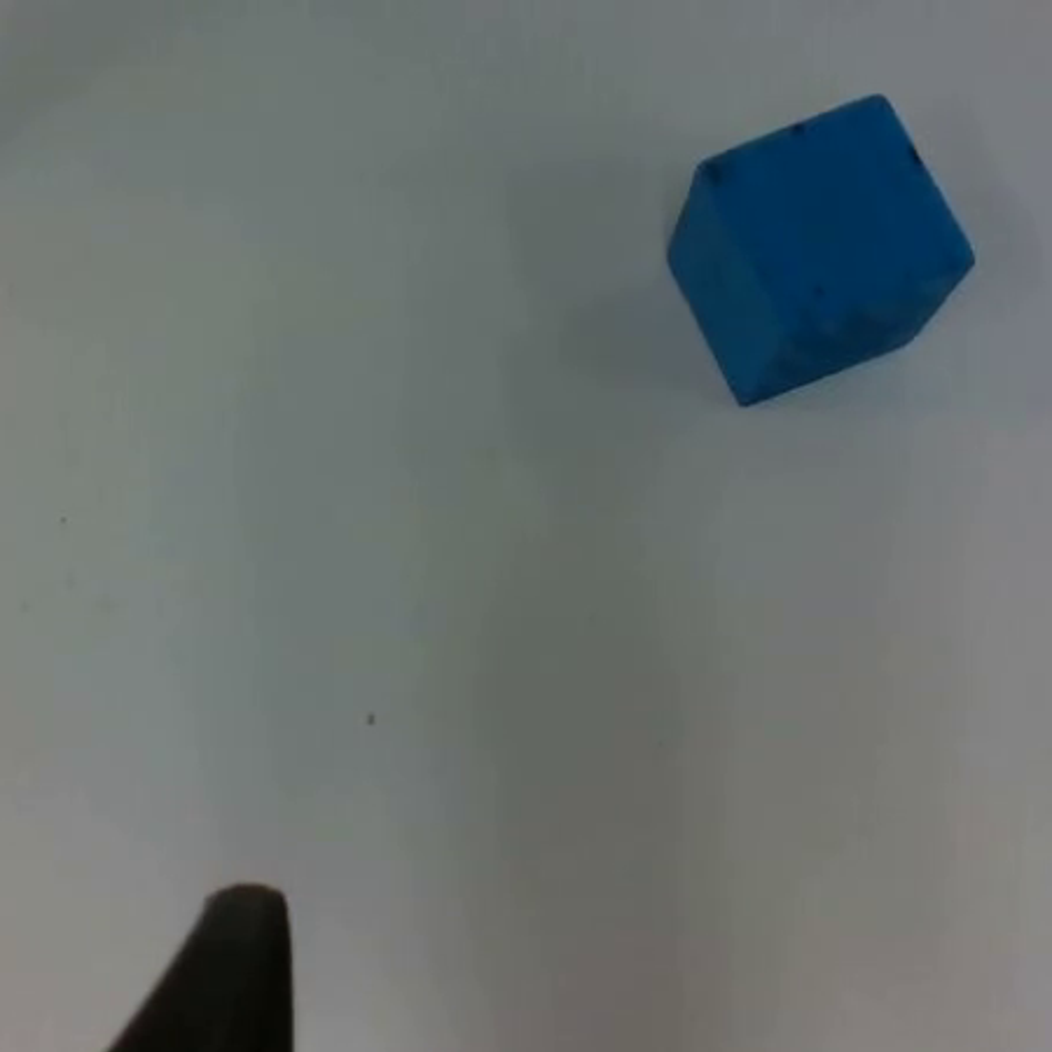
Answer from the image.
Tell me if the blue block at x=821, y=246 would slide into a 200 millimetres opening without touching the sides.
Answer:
Yes.
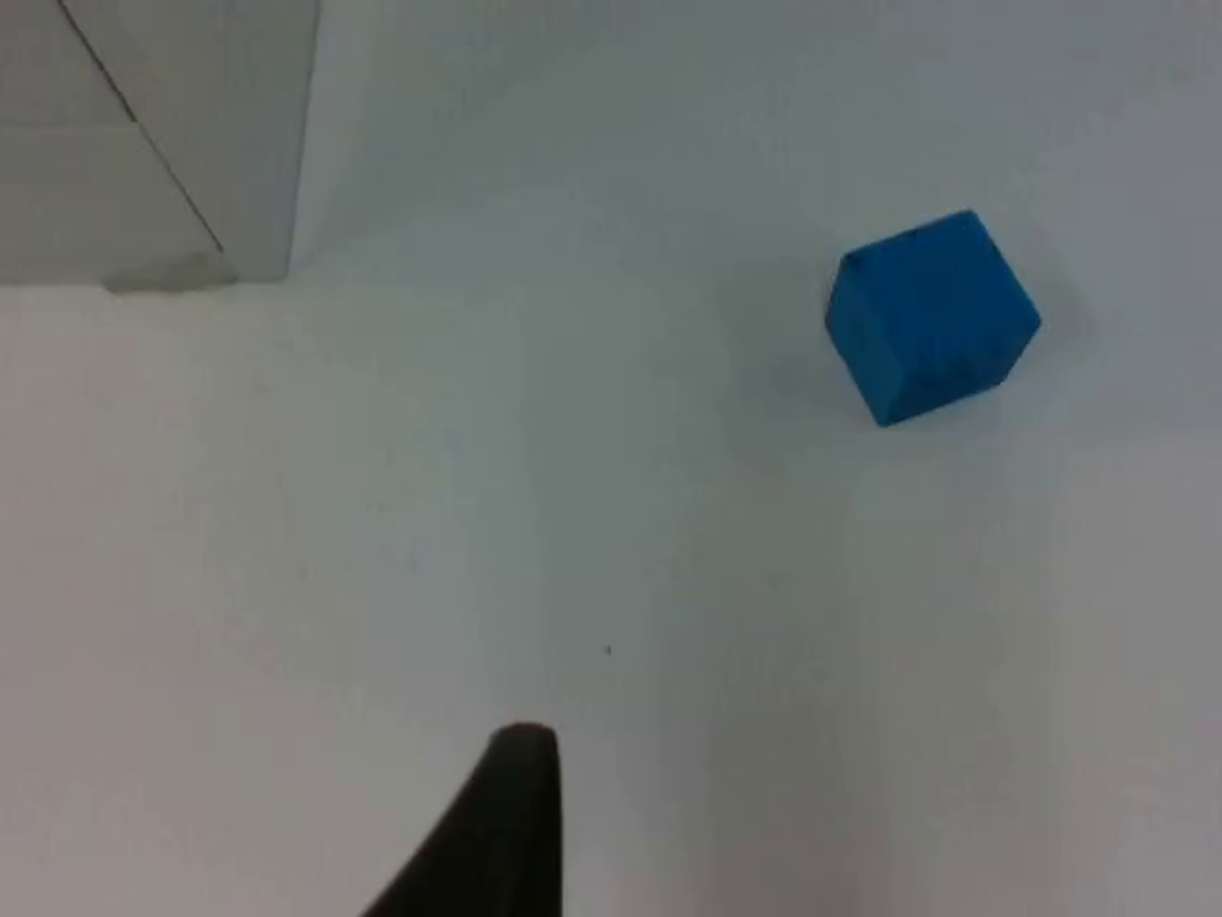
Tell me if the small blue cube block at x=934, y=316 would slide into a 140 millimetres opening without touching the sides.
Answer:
Yes.
